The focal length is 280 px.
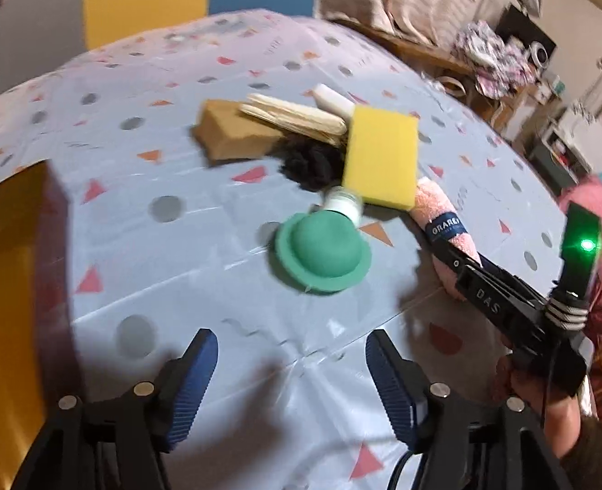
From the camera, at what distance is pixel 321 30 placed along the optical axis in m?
0.508

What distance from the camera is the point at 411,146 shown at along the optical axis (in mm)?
250

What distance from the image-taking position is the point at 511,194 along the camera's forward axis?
37.9 cm

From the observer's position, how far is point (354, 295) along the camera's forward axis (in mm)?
217

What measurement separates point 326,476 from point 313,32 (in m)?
0.708

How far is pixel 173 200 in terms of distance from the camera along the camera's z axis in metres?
0.231

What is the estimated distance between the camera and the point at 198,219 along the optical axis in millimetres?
226

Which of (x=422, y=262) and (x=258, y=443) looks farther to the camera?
(x=422, y=262)

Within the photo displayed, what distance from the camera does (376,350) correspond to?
0.102m

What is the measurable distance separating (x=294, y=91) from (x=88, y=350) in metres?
0.422

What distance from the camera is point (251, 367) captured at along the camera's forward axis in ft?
0.554

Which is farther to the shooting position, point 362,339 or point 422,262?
point 422,262

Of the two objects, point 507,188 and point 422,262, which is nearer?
point 422,262

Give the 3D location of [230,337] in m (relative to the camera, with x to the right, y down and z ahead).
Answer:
(-0.048, 0.062, 0.177)

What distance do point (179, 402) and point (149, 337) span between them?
0.114 meters

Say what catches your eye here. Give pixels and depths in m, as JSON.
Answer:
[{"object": "white tube", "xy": [331, 99], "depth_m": 0.297}, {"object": "yellow sponge", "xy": [382, 161], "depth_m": 0.250}, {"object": "white collar", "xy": [343, 204], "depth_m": 0.226}, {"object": "brown block", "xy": [233, 135], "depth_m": 0.236}]

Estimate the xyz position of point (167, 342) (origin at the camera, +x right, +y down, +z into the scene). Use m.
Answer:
(-0.090, 0.065, 0.165)

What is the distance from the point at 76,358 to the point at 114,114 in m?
0.330
